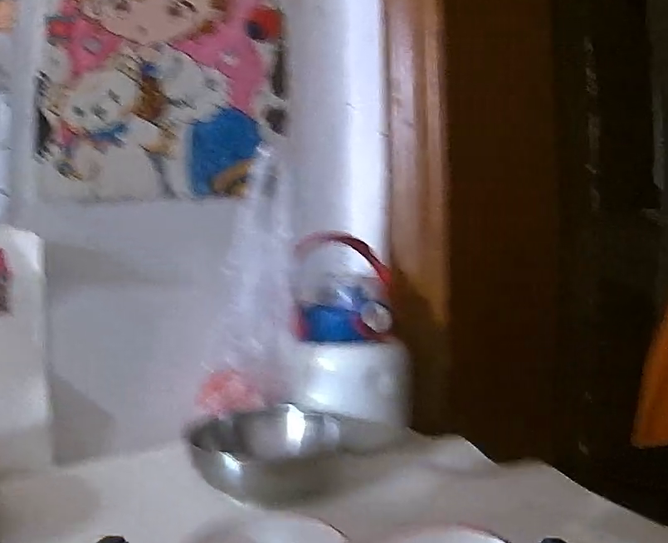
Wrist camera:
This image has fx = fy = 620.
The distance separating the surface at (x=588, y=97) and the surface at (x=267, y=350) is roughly 50.6 cm.
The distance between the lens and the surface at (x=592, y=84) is 70.0 cm.
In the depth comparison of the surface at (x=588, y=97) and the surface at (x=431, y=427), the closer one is the surface at (x=431, y=427).
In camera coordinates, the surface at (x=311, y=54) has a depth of 66.0 cm.
